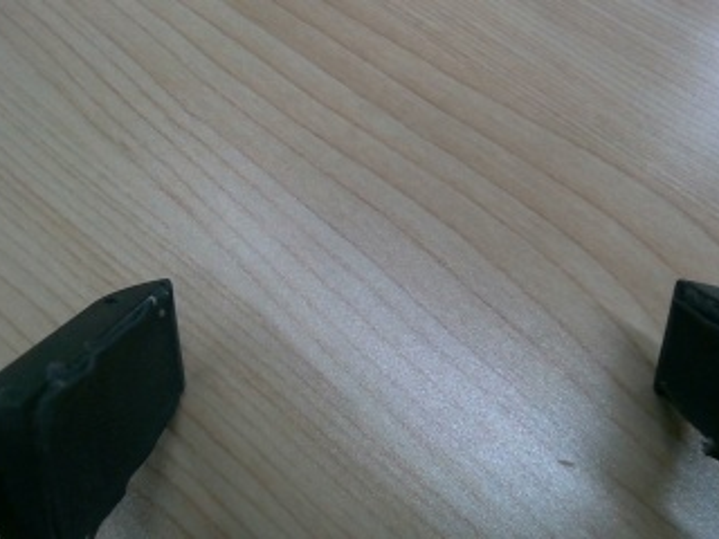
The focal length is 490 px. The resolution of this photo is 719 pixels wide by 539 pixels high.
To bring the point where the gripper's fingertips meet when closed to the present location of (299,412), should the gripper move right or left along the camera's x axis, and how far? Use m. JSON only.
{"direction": "left", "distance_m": 0.024}

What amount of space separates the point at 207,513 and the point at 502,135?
10.7 cm

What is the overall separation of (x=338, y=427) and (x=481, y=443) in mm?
28

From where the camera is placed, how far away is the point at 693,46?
0.448ft

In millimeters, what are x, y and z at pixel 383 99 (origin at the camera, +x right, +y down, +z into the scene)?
(6, -46, 131)

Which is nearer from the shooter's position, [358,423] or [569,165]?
[358,423]

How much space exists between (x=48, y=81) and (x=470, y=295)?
129 millimetres

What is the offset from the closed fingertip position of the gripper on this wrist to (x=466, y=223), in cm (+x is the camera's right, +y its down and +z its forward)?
(1.3, -1.7, 0.1)

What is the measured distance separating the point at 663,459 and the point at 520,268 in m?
0.046

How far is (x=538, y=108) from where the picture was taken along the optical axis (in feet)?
0.419

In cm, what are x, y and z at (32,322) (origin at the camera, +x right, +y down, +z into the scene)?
(-7.0, 1.1, 10.6)

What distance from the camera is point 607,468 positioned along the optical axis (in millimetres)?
89

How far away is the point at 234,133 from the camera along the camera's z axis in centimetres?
12.7

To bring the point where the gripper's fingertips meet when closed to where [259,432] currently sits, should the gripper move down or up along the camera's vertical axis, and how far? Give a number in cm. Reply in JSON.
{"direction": "down", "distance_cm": 2.5}

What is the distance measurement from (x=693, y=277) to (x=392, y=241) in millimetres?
67

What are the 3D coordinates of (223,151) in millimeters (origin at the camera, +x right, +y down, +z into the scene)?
(-34, -30, 125)

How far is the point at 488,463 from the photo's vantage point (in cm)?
9.0

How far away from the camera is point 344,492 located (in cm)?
8.9

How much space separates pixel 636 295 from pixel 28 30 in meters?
0.182

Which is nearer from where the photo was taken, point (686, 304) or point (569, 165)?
point (686, 304)

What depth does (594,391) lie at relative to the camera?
9.5cm

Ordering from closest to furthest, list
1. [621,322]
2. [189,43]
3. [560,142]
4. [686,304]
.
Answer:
[686,304]
[621,322]
[560,142]
[189,43]

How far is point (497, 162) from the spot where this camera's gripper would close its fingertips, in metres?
0.041

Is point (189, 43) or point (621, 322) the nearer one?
point (621, 322)

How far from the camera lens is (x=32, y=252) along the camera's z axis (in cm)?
11.3

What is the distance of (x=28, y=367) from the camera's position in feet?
0.188

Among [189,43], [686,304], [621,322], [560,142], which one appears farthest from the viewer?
[189,43]
